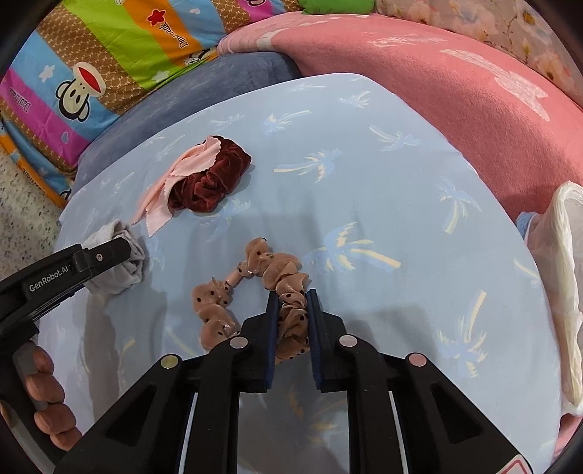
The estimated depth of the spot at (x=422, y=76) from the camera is 0.218 metres.
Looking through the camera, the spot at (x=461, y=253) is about 0.116 metres away.
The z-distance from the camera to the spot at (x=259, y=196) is 0.171 metres.
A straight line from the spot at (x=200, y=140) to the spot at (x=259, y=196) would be 0.143 metres long.
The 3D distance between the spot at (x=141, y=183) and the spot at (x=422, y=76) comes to 0.414 metres.
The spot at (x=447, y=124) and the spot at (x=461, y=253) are 0.253 metres apart.
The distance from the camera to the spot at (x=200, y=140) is 0.239 metres.
